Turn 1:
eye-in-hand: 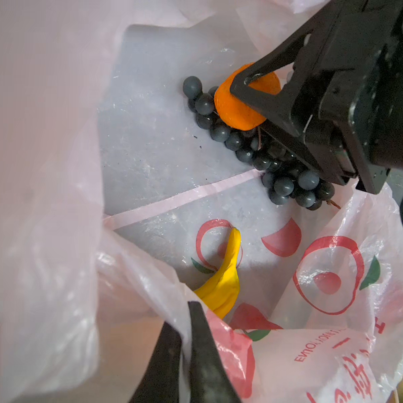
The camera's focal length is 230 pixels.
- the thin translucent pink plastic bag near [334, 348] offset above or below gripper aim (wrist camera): 2 in down
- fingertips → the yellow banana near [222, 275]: 4 in
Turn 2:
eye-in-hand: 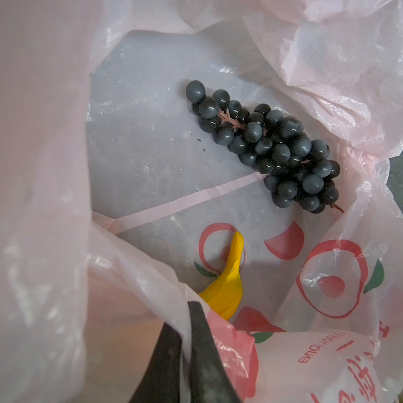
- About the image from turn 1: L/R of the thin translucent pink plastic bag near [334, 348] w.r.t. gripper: right
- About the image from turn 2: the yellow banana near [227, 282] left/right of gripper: right
